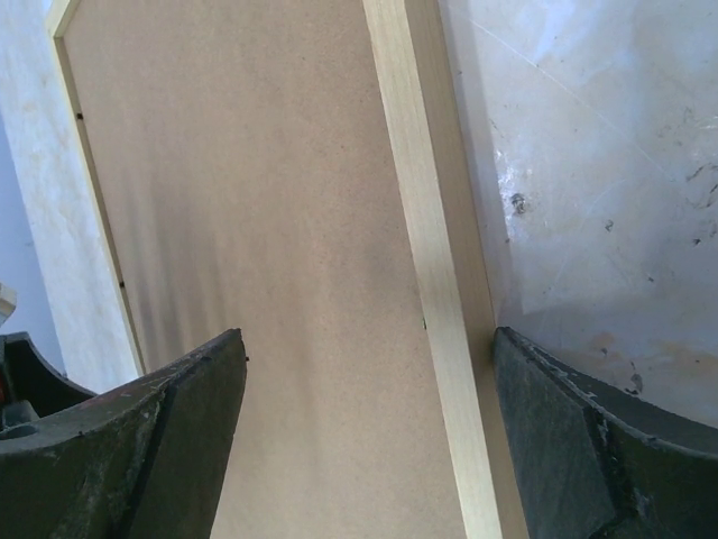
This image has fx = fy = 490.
How far off is the surface at 603,207 from whoever took this picture, in centimeters? Digits only.
11.7
How much depth separates the surface at 451,403 from the surface at 39,79, in centimeters? Digits only.
31.8
So how far away from us is the surface at 682,428 in this picture, in centimeters? Digits only.
7.5
Where along the depth axis is the surface at 293,445, counting from the camera, in centimeters? Digits only.
26.2
how far is the surface at 682,428 from the surface at 258,36 in real life
In centimeters, please. Digits only.
20.0
The surface at 258,36 further away than the surface at 302,477? Return a boolean.
False
